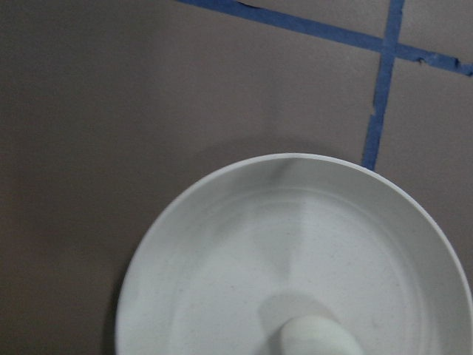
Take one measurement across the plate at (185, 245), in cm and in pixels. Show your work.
Actual size ~ 19.2 cm
Opposite edges: (134, 254), (455, 254)
Apparent size = 455 - 134 = 321 px
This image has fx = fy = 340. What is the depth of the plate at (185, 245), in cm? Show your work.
Distance = focal length * actual size / apparent size = 340 * 19.2 / 321 = 20.3 cm
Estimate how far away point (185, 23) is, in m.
0.225
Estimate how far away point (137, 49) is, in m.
0.222
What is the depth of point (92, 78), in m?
0.219
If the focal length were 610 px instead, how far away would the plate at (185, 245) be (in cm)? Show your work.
Distance = focal length * actual size / apparent size = 610 * 19.2 / 321 = 36.5 cm
